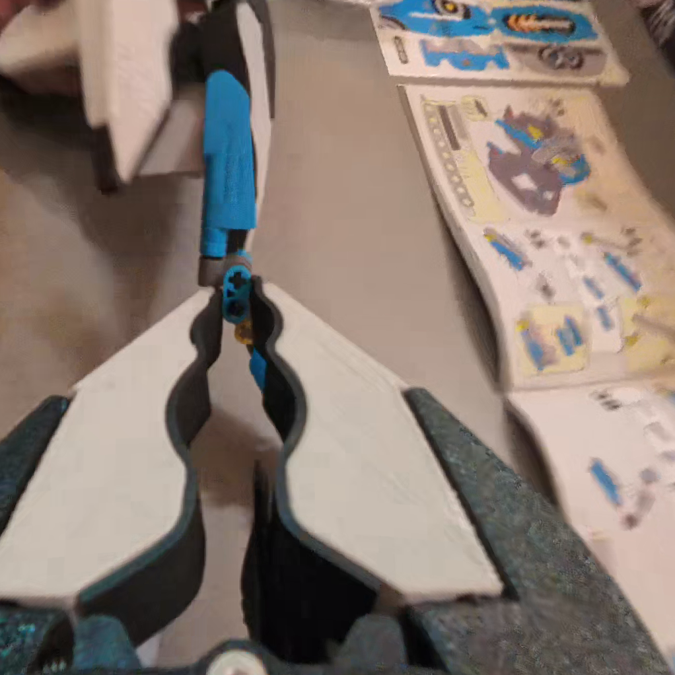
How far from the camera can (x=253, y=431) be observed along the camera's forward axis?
21.4 centimetres

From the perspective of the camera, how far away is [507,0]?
382mm

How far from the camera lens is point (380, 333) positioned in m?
0.252

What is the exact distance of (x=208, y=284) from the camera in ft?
0.478

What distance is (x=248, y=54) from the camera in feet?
0.602

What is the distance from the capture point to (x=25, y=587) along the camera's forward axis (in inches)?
2.27

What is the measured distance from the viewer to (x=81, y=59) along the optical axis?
116 millimetres

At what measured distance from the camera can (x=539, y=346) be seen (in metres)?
0.263

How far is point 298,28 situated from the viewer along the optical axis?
0.310 m
